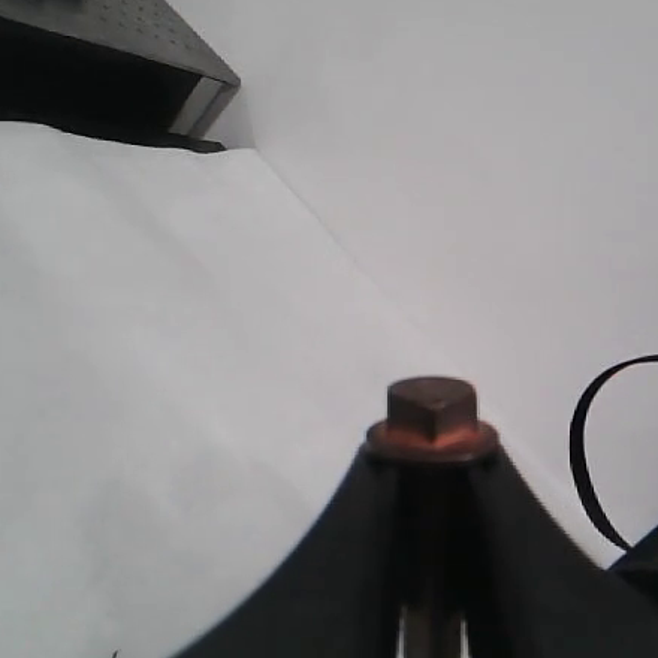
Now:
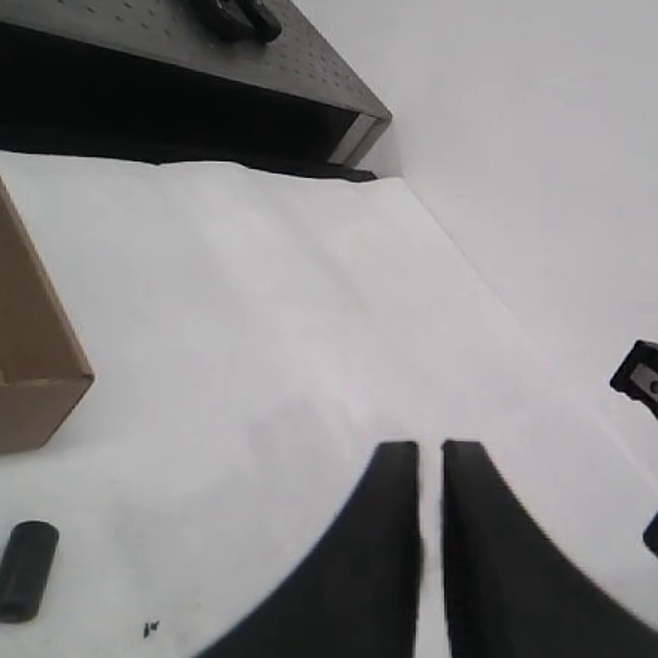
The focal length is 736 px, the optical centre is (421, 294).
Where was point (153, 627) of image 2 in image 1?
out of view
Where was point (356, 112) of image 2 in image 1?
[197, 75]
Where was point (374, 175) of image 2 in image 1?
[222, 146]
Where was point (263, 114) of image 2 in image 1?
[82, 72]
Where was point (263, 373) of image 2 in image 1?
[84, 372]
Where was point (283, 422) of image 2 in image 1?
[111, 430]
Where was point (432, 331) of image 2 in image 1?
[296, 314]
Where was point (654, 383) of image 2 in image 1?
moved
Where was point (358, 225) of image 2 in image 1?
[205, 199]
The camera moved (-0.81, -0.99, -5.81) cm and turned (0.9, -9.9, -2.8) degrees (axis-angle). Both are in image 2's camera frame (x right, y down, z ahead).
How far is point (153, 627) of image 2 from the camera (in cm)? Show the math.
In image 1: out of view, so can't triangulate
Depth by eye ~ 30.7 cm
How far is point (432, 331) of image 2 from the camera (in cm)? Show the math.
In image 1: (296, 314)
Lens distortion: small
With the camera's turn undone = (296, 314) rotated by (-0.9, 9.9, 2.8) degrees = (423, 322)
Shift in x = 423 - 432 = -9 px, too small to triangulate
Depth by eye ~ 68.1 cm
